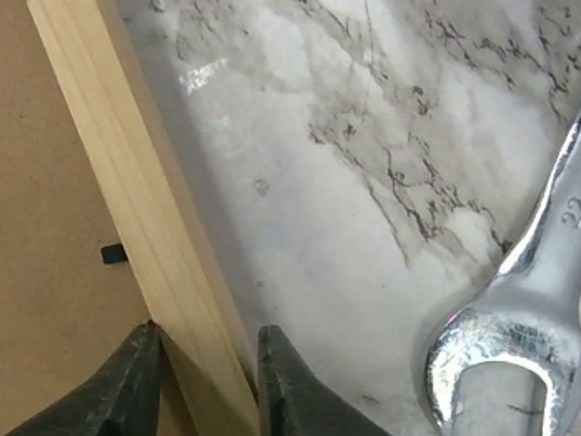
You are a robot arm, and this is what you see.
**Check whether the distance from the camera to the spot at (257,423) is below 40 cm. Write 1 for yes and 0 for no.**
1

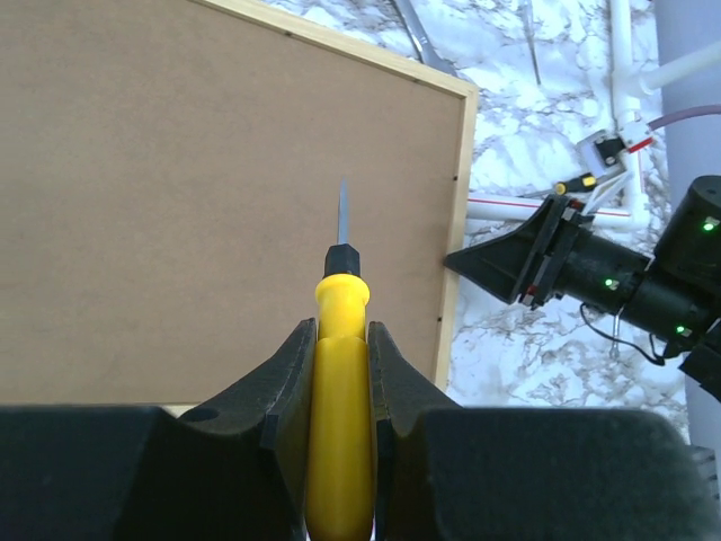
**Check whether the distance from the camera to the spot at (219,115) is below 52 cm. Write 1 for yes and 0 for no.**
1

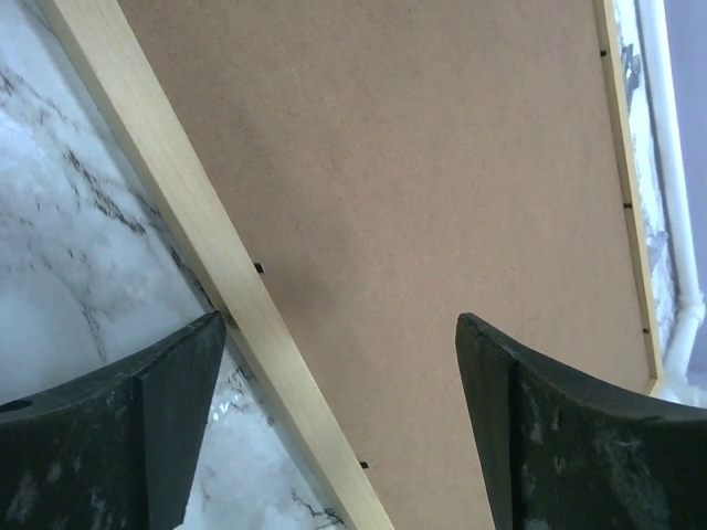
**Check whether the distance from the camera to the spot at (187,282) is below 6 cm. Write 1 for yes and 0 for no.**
0

